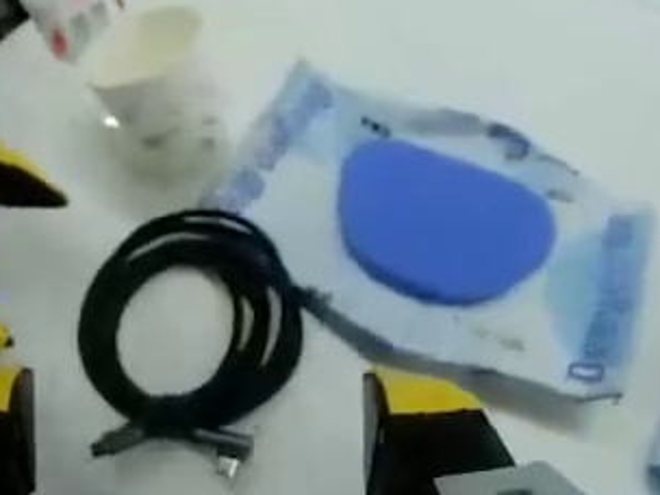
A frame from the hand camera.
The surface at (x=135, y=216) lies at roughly 242 millimeters from the camera.
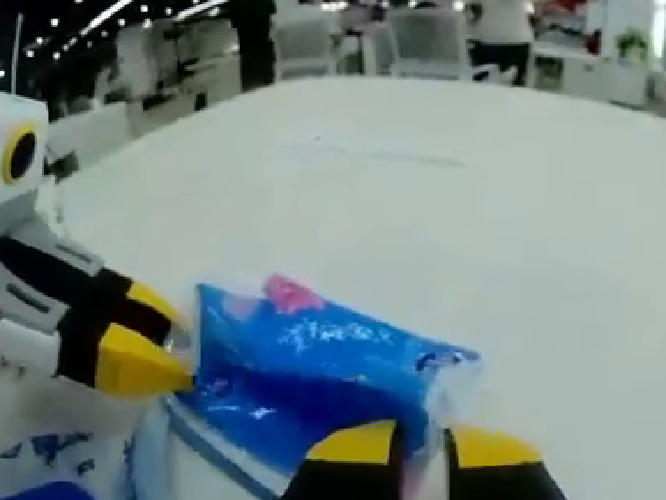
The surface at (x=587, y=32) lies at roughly 3647 millimeters from the camera.
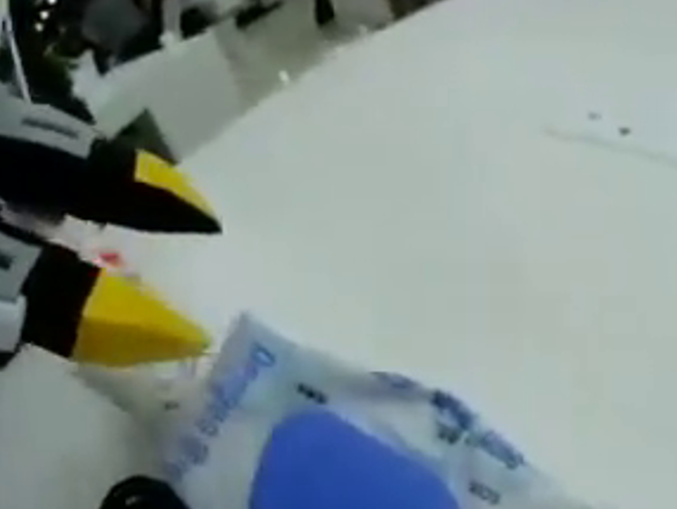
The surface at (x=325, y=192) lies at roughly 425 millimeters from the camera.
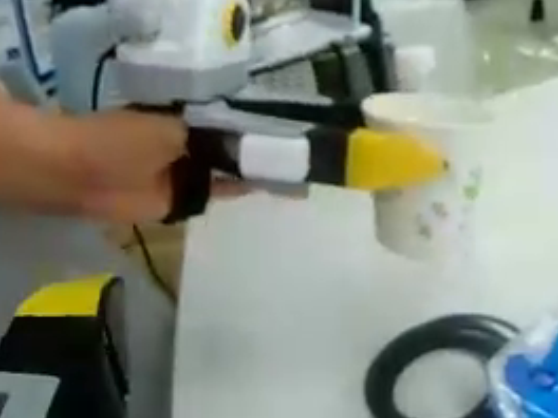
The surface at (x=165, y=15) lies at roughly 216 millimeters from the camera.
